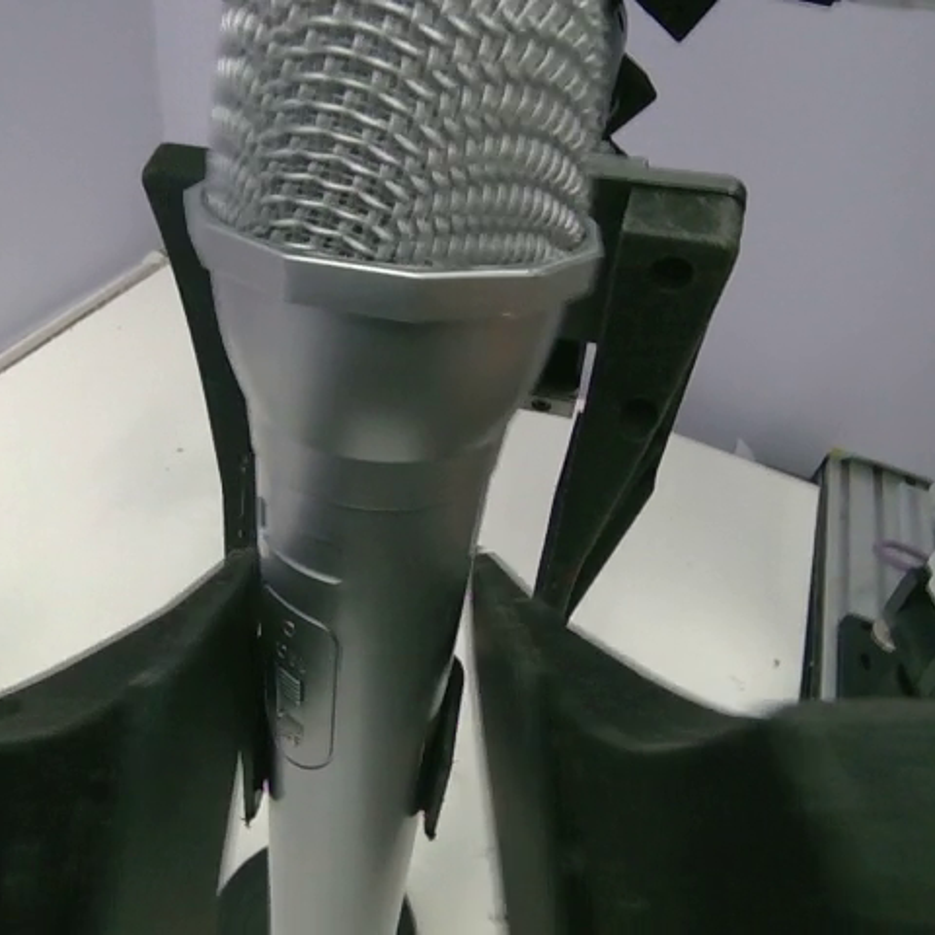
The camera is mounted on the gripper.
Input: tool tip to the silver-grey microphone seen at column 396, row 234, distance please
Measure in millimetres.
Output: The silver-grey microphone seen at column 396, row 234 is 82 millimetres away.
